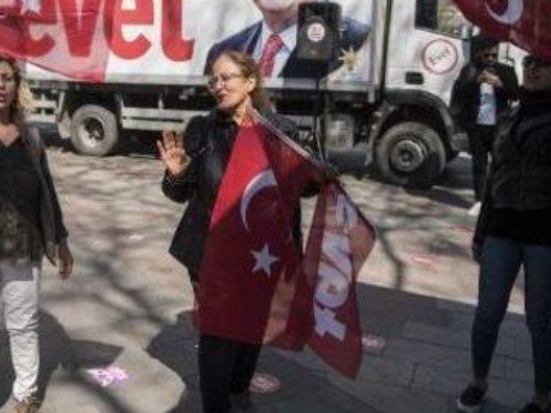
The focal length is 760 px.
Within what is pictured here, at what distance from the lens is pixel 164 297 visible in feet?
18.7

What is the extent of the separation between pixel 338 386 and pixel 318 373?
175 millimetres

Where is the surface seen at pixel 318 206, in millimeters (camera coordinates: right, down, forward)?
(185, -1, 3374)

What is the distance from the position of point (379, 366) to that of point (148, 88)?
26.0 ft

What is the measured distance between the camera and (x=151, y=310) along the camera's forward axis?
5.39 m

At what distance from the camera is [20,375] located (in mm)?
3508

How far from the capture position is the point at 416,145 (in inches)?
405

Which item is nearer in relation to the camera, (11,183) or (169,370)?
(11,183)

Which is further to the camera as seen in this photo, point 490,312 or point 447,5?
point 447,5

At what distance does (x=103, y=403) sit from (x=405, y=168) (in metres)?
7.11

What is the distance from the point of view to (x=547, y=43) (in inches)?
139

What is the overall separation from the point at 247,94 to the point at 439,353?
7.80 feet

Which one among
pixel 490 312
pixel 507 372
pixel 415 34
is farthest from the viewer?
pixel 415 34

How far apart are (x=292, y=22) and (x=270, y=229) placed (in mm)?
7411

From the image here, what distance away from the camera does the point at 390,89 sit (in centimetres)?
1034

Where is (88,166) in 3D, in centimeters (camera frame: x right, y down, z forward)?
(-287, -61, 1153)

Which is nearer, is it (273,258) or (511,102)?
(273,258)

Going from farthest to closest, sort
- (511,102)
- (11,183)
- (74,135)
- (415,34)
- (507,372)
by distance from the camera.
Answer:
(74,135) → (415,34) → (511,102) → (507,372) → (11,183)

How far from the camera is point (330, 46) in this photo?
950cm

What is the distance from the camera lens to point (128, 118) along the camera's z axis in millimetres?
11849

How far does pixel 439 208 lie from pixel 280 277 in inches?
253

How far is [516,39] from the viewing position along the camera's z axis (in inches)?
142

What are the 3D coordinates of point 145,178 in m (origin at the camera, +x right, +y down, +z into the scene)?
(-1.83, -0.39, 10.61)
